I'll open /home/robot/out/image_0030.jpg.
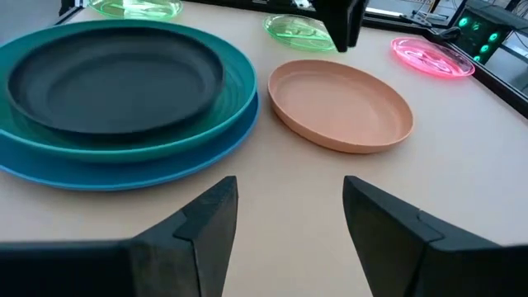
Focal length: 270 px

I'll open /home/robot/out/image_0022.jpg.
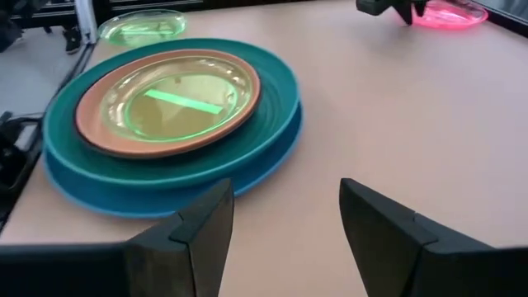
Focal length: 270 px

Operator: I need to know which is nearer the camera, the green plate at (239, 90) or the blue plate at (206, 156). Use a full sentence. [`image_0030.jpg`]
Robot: Of the green plate at (239, 90) and the blue plate at (206, 156), the one in front from the camera's view is the blue plate.
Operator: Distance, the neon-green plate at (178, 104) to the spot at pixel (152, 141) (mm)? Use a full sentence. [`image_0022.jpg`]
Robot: The direct distance between the neon-green plate at (178, 104) and the spot at pixel (152, 141) works out to 76 mm.
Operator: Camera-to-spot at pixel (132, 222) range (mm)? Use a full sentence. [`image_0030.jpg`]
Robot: The distance between the camera and the spot at pixel (132, 222) comes out to 197 mm.
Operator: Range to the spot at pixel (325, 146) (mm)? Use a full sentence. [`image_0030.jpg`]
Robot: The scene depth at the spot at pixel (325, 146) is 289 mm.
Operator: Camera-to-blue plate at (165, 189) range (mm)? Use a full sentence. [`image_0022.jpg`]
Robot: The distance from the camera to the blue plate at (165, 189) is 201 mm.
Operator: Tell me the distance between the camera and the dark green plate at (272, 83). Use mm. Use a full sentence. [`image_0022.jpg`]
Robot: The scene depth at the dark green plate at (272, 83) is 309 mm.
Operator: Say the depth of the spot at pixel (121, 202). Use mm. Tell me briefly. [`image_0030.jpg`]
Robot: The depth of the spot at pixel (121, 202) is 207 mm.
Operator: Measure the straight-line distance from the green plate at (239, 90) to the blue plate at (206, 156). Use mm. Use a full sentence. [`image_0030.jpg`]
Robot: The straight-line distance between the green plate at (239, 90) and the blue plate at (206, 156) is 100 mm.
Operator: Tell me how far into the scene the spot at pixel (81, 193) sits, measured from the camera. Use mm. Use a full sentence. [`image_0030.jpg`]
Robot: From the lens, the spot at pixel (81, 193) is about 206 mm away.
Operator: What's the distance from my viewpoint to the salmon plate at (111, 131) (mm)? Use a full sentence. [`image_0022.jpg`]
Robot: The camera is separated from the salmon plate at (111, 131) by 249 mm.
